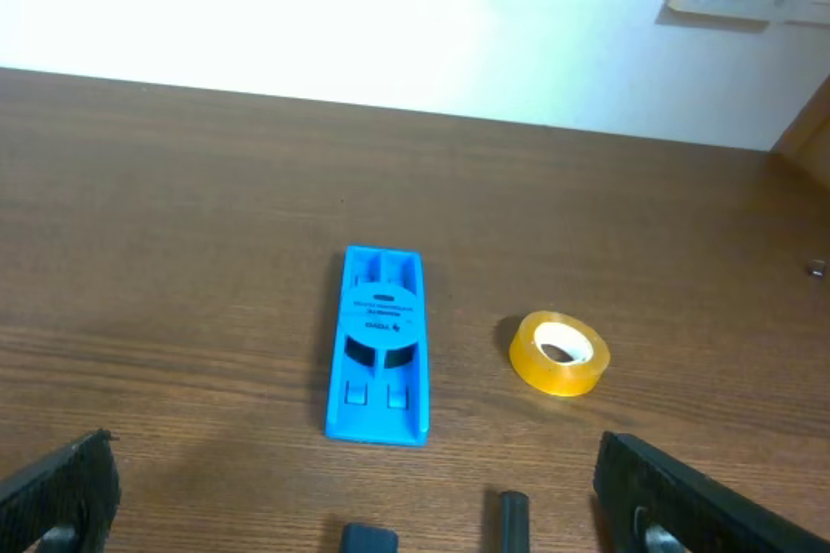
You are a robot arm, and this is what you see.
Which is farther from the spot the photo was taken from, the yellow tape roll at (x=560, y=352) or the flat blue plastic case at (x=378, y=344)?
The yellow tape roll
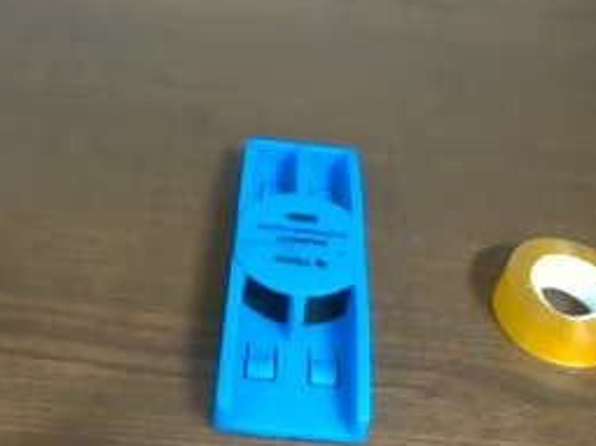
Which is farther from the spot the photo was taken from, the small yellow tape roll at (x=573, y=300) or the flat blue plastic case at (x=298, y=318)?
The small yellow tape roll
